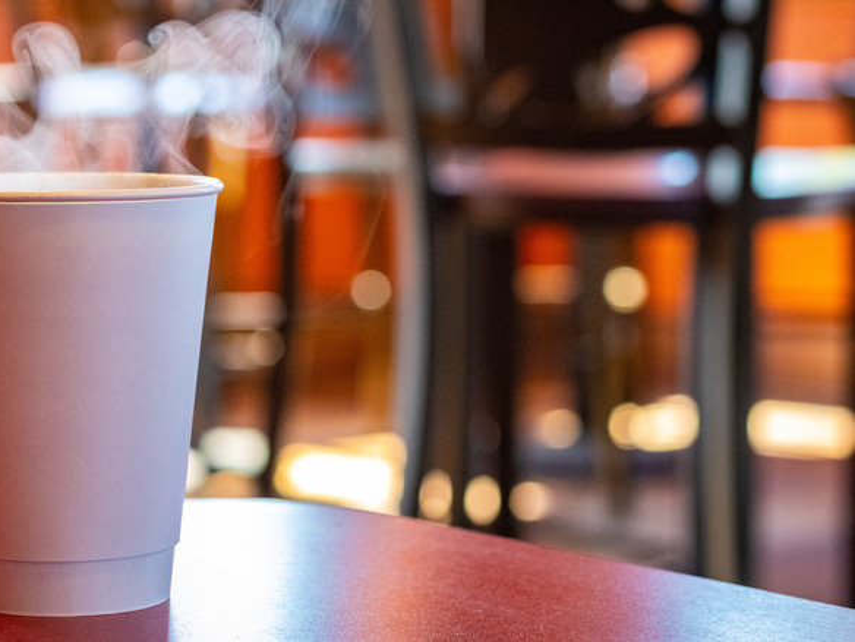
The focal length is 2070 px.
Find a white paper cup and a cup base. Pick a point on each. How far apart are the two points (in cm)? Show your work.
White paper cup: pixel (63, 380), depth ≈ 55.4 cm
Cup base: pixel (63, 585), depth ≈ 56.2 cm
Offset across the image ≈ 5.6 cm
Depth offset = 56.2 - 55.4 = 0.8 cm
Total distance = √(offset across the image² + depth offset²) = √(5.6² + 0.8²) = 5.7 cm
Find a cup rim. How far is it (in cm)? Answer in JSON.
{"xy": [57, 186], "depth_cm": 62.1}
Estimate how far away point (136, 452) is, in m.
0.565
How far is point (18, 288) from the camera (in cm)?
54.8
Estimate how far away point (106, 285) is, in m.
0.551
